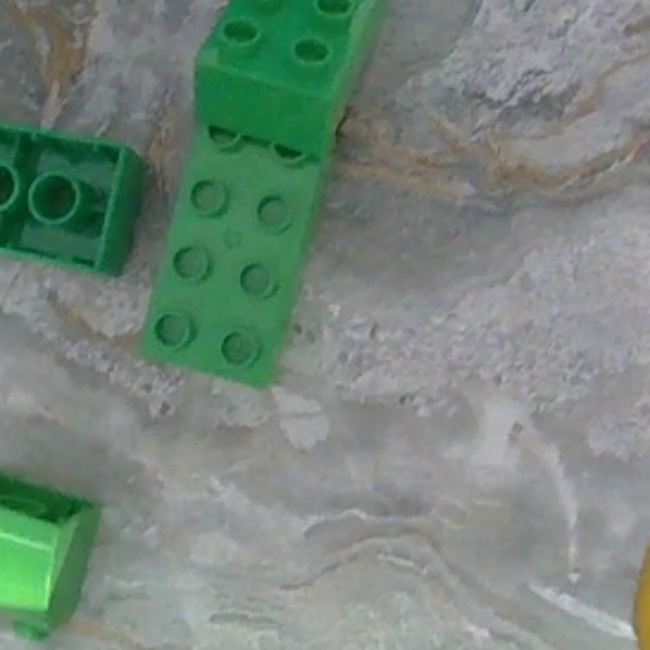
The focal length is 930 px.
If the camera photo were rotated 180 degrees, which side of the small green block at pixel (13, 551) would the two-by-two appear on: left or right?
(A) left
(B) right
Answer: A
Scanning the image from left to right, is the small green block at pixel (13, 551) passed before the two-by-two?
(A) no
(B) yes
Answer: B
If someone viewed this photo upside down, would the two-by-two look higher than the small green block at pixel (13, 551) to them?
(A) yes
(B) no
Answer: B
